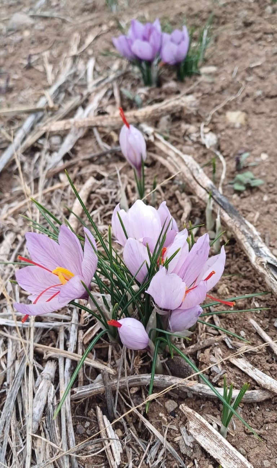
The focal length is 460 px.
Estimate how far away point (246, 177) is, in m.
0.417
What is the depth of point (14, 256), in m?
0.400
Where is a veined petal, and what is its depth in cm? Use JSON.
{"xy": [88, 258], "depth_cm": 25.3}
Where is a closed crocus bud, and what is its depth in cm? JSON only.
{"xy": [132, 145], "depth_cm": 37.7}
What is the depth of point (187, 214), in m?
0.402
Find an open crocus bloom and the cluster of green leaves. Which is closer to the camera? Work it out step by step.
Open crocus bloom: at (186, 281), depth ≈ 26.7 cm
Cluster of green leaves: at (245, 181), depth ≈ 41.3 cm
Comparison: 26.7 < 41.3
Closer to the camera: open crocus bloom
